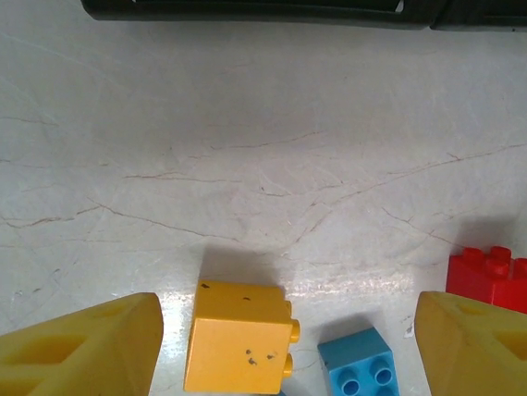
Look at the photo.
1. To line the blue brick at (357,363) up vertically with the yellow brick at (239,335) in the picture, must the blue brick at (357,363) slide to the left?
yes
2. Copying the photo's arrangement of the yellow brick at (239,335) and the blue brick at (357,363) onto a shelf, which side would the blue brick at (357,363) occupy, left or right?
right
